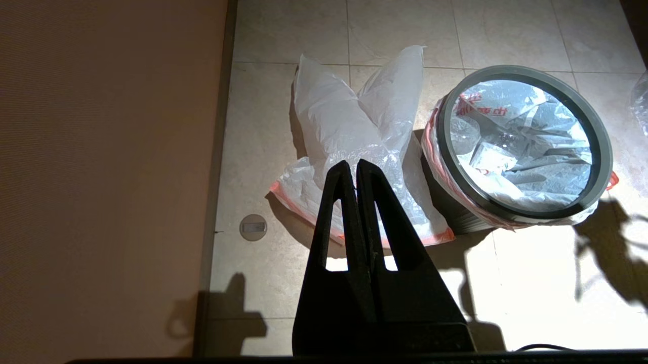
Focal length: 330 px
I'd like the distance from the camera to the spot at (78,343). (Unit: centimetres) Roughly is fine. Answer: 31 cm.
Can you tell how far the spot at (45,320) is from the camera, in centimetres? Roughly is fine. Answer: 27 cm.
How much more depth does the spot at (327,72) have than the new bag @ (354,126), in centimetres? Roughly is fine. Answer: 16 cm.
Who is nearer to the camera, the spot at (150,108) or the spot at (119,153)? Answer: The spot at (119,153).
Estimate how far from the lens the spot at (152,37) is. (Unit: centimetres) Roughly is fine. Answer: 45 cm.
Give me the range from the camera to the spot at (496,27). (Unit: centimetres) Roughly is fine. Answer: 108 cm.
